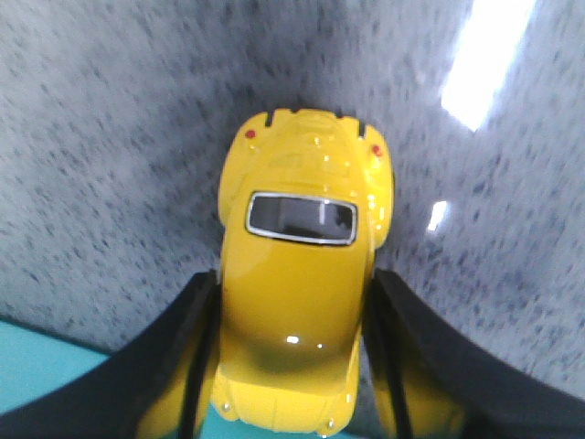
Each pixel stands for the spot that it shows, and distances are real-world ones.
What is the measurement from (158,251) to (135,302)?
0.080 ft

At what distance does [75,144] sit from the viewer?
0.146 meters

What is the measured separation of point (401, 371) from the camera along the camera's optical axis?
9.0cm

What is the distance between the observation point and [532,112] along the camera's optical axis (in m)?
0.119

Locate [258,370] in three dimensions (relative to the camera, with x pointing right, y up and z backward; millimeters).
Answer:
(-9, -43, -112)

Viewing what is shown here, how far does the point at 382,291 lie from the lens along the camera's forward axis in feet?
0.349

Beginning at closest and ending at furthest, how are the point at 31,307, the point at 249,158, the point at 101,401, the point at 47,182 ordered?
the point at 101,401 → the point at 249,158 → the point at 47,182 → the point at 31,307

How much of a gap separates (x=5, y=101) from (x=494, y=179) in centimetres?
15.2

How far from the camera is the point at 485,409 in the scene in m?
0.062

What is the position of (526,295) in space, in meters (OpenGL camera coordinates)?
(0.071, -0.029, -0.137)

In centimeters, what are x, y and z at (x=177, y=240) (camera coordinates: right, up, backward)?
(-3.9, -1.4, -15.2)

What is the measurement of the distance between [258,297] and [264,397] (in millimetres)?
28

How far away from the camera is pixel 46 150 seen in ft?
0.486

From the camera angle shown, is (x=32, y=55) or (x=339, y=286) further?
(x=32, y=55)

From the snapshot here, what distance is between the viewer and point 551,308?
0.137 meters

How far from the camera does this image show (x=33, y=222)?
160 millimetres

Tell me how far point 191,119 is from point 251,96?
0.067ft

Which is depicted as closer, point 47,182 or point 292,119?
point 292,119

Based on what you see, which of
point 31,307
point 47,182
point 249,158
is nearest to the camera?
point 249,158

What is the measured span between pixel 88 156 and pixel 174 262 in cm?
4.4

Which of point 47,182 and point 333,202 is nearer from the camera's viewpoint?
point 333,202

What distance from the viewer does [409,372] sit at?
8.5cm

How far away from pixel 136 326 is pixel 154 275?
0.024 metres
